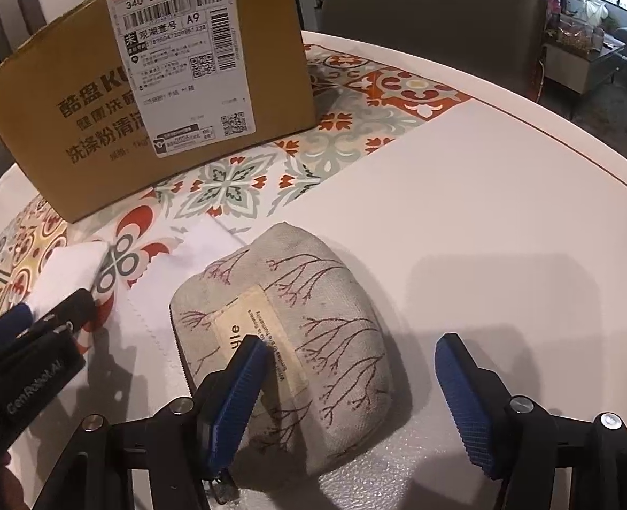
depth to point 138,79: 16 cm
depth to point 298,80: 19 cm
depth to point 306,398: 10 cm
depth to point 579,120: 130 cm
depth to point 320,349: 11 cm
